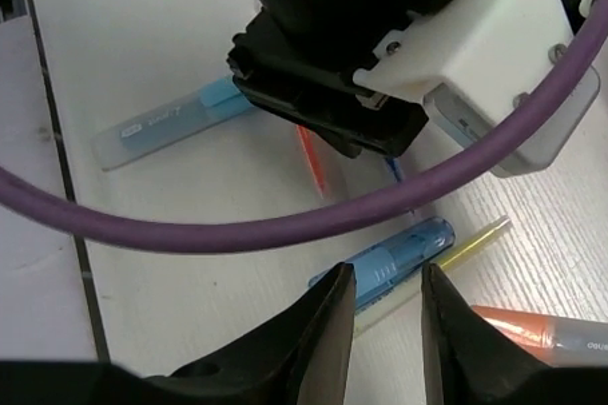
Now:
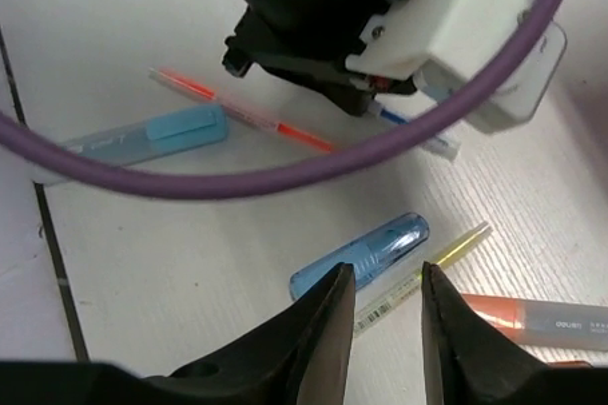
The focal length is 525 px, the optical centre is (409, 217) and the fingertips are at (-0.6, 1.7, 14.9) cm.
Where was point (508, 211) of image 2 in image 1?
[541, 219]
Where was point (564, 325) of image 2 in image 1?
[596, 347]
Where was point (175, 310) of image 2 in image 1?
[194, 308]
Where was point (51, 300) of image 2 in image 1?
[74, 293]
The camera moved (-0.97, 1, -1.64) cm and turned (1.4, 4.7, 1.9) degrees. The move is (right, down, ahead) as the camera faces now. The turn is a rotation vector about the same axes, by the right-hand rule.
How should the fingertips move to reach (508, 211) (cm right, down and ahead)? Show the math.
Match in image 1: (541, 219)
Lens distortion: small
Without the rotation = (541, 219) rotated by (-1.4, -4.7, -1.9) degrees = (496, 228)
Shift in y = 228 - 211 = 17 px
Pixels from centre = 228 - 217 = 11 px
Depth = (focal length · move down - pixels from centre · move ahead) / shift = (525 · 1 - 11 · (-1.64)) / 17 = (525 - (-18.04)) / 17 = 543.04 / 17 = 31.9 cm
Right of the camera = (x - centre x) · depth / focal length = (508 - 409) · 31.9 / 525 = 6.0 cm
Down from the camera = (y - centre y) · depth / focal length = (211 - 217) · 31.9 / 525 = -0.4 cm
From the fingertips = (right, down, depth) - fingertips = (6.0, -0.4, 31.9) - (-0.6, 1.7, 14.9) = (6.6, -2.1, 17.0) cm
Is that point where the fingertips would close? no
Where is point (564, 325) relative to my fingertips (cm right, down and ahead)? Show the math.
Match in image 1: (596, 347)
Lens distortion: small
Without the rotation = (596, 347) rotated by (-1.4, -4.7, -1.9) degrees = (554, 352)
Shift in y = 352 - 325 = 27 px
Pixels from centre = 352 - 217 = 135 px
Depth = (focal length · move down - pixels from centre · move ahead) / shift = (525 · 1 - 135 · (-1.64)) / 27 = (525 - (-221.4)) / 27 = 746.4 / 27 = 27.6 cm
Right of the camera = (x - centre x) · depth / focal length = (564 - 409) · 27.6 / 525 = 8.1 cm
Down from the camera = (y - centre y) · depth / focal length = (325 - 217) · 27.6 / 525 = 5.7 cm
From the fingertips = (right, down, depth) - fingertips = (8.1, 5.7, 27.6) - (-0.6, 1.7, 14.9) = (8.7, 4.0, 12.7) cm
Is that point where the fingertips would close? no
